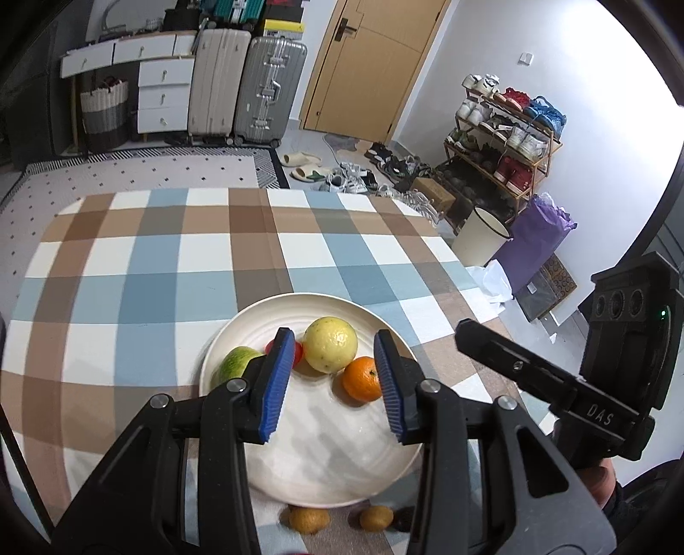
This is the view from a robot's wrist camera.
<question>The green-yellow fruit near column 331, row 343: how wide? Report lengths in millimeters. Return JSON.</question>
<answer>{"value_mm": 45}</answer>
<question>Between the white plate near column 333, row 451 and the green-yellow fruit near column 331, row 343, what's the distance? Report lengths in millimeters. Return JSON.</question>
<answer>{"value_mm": 96}</answer>
